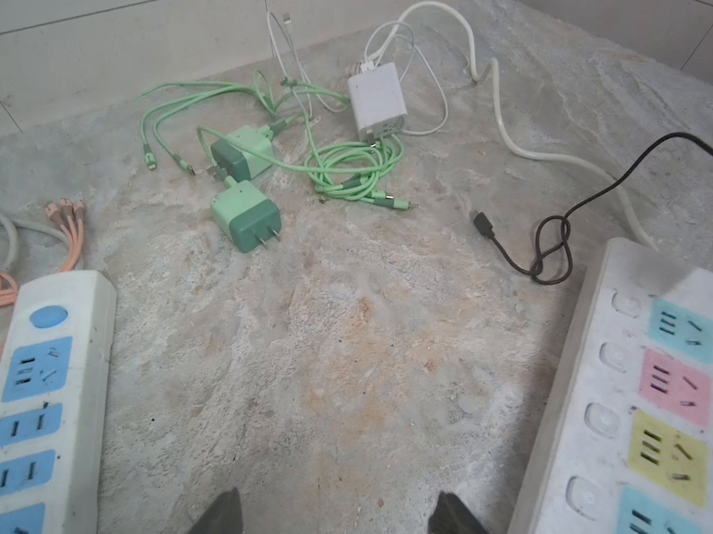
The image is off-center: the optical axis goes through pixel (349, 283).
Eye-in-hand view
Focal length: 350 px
Express the plug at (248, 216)'s location in a fingertip-centered frame whose axes match the camera (x forward, y left, z up). Units: centimetres. (18.6, 6.8, 11.8)
Vector, fingertips to the white power strip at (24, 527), camera axes x forward, y left, z up, centimetres. (7.1, 14.5, -4.7)
